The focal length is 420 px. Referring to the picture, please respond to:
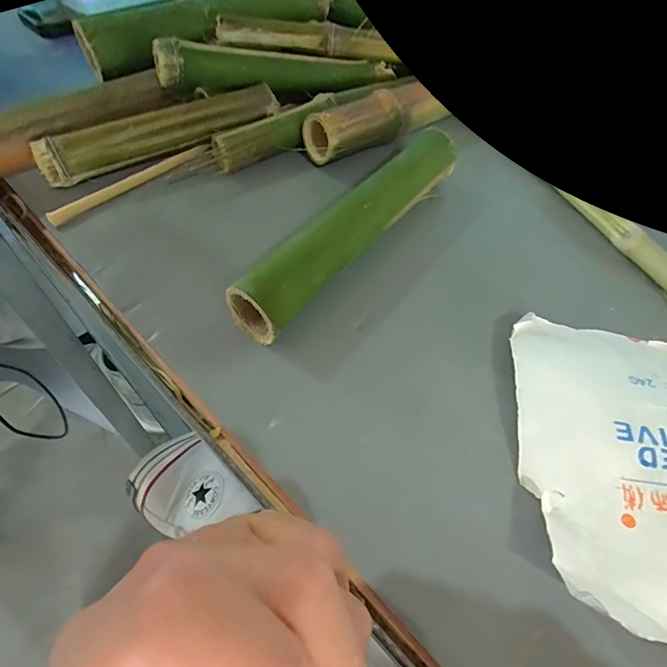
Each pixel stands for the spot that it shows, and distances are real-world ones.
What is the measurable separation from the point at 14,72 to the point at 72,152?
0.647 feet

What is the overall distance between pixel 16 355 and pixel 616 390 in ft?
2.65

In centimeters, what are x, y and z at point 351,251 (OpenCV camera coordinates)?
(0.9, -4.3, 21.8)

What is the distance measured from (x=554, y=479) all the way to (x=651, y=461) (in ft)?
0.13

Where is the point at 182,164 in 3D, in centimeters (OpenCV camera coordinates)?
(-10.3, -11.5, 28.4)

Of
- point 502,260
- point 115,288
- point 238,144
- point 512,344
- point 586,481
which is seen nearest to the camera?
point 586,481

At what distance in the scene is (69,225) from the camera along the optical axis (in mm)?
250

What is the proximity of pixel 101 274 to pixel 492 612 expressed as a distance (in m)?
0.24

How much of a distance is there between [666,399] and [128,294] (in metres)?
0.26

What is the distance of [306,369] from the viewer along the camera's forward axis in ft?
0.64

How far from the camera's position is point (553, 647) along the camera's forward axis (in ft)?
0.45

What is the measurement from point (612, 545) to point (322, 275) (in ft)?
0.53

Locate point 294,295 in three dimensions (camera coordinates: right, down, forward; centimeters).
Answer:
(-1.8, -1.8, 19.5)

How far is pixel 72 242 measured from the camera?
0.781ft

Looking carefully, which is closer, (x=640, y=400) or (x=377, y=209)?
(x=640, y=400)

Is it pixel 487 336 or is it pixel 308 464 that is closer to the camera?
pixel 308 464

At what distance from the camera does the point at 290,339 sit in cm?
19.9

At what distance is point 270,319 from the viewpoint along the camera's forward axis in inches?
7.47

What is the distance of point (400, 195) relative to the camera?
241mm

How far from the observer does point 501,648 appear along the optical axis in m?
0.14

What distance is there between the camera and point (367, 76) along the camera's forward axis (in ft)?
1.13

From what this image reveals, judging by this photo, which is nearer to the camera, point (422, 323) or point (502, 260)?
point (422, 323)

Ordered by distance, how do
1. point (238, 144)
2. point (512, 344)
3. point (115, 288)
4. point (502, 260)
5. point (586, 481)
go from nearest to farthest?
point (586, 481)
point (512, 344)
point (115, 288)
point (502, 260)
point (238, 144)
